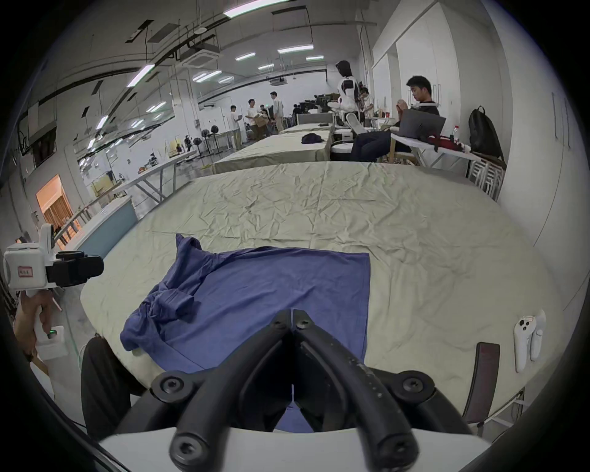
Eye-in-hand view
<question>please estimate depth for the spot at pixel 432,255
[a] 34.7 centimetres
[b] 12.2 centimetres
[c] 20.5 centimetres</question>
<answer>a</answer>
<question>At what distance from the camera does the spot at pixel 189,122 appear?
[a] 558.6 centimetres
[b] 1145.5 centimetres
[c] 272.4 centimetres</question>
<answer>a</answer>
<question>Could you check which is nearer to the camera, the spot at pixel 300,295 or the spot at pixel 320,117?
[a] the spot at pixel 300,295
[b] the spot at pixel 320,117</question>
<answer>a</answer>
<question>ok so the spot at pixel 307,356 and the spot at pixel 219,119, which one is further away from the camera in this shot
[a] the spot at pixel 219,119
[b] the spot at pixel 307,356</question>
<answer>a</answer>
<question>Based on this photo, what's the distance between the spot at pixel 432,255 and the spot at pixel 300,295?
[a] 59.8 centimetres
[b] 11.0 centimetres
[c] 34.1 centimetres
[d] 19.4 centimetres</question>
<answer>c</answer>
